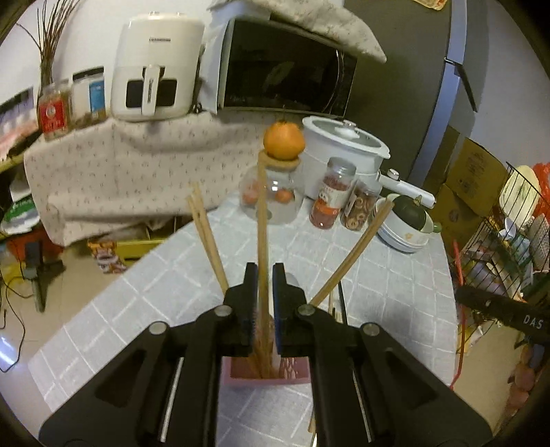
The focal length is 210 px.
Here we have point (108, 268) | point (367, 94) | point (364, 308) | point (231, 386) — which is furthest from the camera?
point (367, 94)

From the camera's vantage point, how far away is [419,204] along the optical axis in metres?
0.40

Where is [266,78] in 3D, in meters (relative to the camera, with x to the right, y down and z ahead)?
(0.002, -0.350, 0.452)

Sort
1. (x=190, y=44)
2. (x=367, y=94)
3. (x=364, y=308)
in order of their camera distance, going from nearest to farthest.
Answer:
(x=364, y=308) → (x=190, y=44) → (x=367, y=94)

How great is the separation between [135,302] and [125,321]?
0.117 feet

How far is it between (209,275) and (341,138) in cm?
36.7

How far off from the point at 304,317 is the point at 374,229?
0.311ft

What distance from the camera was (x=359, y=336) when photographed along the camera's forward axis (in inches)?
2.48

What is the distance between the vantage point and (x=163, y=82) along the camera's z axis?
383 millimetres

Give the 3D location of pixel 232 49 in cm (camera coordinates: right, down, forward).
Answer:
(-7.5, -37.9, 36.2)

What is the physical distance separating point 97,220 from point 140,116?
0.999ft

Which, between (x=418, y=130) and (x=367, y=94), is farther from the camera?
(x=367, y=94)

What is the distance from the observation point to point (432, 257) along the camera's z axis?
418mm

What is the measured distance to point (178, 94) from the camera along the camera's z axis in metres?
0.43

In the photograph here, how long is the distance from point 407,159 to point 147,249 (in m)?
0.91

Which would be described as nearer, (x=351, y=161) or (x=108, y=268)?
(x=351, y=161)

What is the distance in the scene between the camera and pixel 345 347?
57mm

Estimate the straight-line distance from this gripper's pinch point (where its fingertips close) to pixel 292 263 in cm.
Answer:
23.8

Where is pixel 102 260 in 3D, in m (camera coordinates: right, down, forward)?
(-0.469, 0.126, 0.465)

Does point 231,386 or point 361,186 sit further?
point 361,186

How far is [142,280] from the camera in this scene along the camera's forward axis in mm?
276

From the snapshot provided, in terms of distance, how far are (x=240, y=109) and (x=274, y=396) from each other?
22.69 inches

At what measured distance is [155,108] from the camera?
0.41 m

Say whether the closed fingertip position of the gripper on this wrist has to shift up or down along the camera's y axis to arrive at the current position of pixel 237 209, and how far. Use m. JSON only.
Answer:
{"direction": "up", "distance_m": 0.050}

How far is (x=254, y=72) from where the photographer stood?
1.403ft

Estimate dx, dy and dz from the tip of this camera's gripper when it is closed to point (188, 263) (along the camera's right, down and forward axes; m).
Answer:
(-0.126, 0.040, 0.191)

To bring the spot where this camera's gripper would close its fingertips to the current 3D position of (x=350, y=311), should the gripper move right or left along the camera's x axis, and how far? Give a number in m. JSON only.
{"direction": "right", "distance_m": 0.136}
